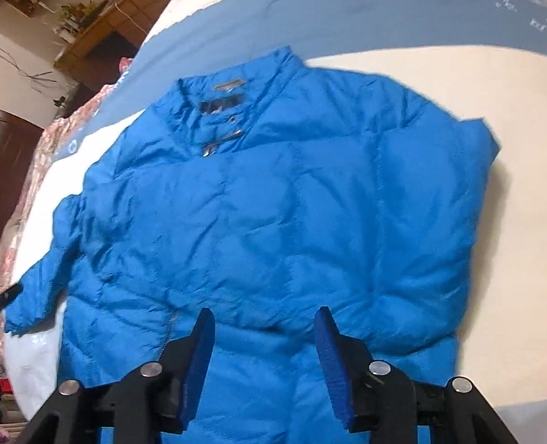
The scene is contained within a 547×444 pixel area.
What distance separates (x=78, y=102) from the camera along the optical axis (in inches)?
80.71

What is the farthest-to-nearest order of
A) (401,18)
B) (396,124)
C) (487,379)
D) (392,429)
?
(401,18), (396,124), (487,379), (392,429)

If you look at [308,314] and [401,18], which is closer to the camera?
[308,314]

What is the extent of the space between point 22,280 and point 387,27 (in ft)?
2.780

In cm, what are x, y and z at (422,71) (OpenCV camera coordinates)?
(15.4, -15.8, 23.9)

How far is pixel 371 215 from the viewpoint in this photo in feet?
0.658

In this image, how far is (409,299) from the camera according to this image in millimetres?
167

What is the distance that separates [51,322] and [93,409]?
52.6 centimetres

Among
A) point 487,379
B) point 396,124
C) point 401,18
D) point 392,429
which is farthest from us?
point 401,18

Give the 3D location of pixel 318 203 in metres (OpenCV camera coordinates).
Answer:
(0.035, -0.015, 0.222)

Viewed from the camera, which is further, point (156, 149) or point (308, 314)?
point (156, 149)

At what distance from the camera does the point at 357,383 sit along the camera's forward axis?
0.070 metres

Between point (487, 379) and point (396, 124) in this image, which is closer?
point (487, 379)

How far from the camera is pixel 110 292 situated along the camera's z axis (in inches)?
11.50

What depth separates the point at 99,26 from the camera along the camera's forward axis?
1.716m

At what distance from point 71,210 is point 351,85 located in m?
0.436

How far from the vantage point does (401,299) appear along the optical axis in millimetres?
170

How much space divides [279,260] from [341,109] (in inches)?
5.87

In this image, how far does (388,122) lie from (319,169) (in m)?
0.074

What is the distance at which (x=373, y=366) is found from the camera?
7.4 centimetres

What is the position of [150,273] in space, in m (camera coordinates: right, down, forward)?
(-0.127, 0.052, 0.273)

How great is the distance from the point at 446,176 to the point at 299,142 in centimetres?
13.2

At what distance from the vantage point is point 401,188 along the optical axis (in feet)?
0.624
